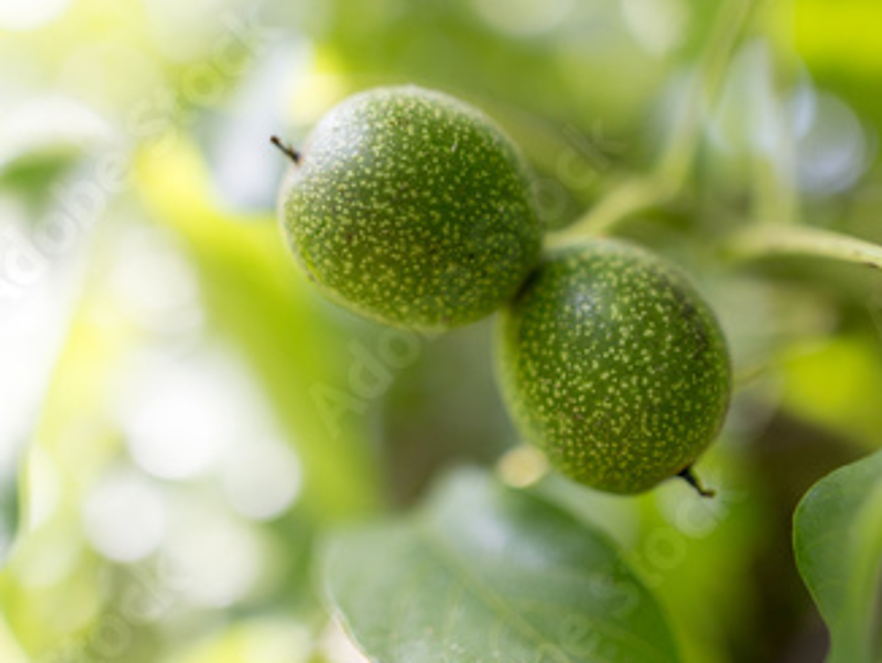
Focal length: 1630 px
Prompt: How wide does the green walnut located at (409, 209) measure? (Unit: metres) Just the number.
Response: 0.035

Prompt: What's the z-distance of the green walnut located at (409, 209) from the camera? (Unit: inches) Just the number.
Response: 9.6

